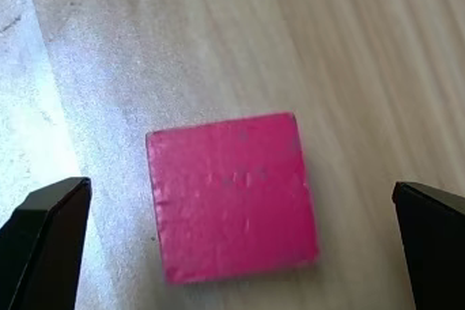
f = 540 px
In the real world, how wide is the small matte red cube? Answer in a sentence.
Width-wise, the small matte red cube comes in at 3.9 cm.
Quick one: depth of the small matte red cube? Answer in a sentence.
The distance from the camera to the small matte red cube is 13.7 cm.
